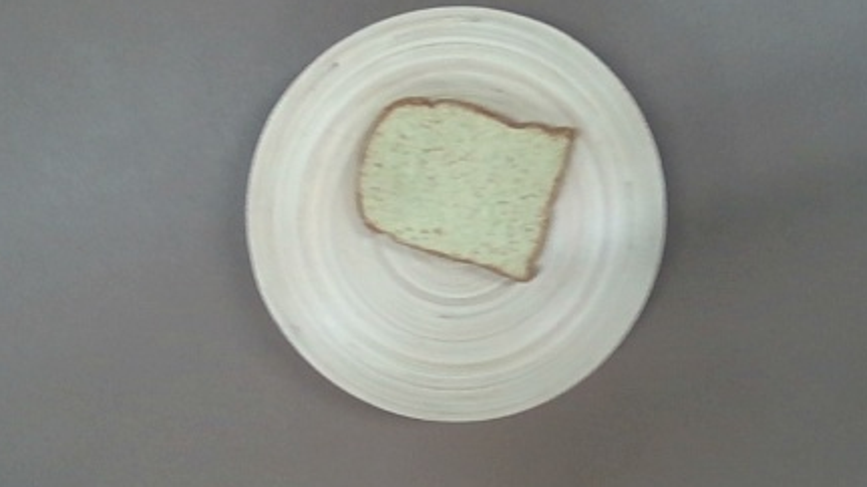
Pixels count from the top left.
The way the toast at (465, 188) must go, vertically in the frame, to land at the plate at (328, 282) is down.
If the robot picked up the toast at (465, 188), it would carry it to the plate at (328, 282) by moving it to the left in the frame.
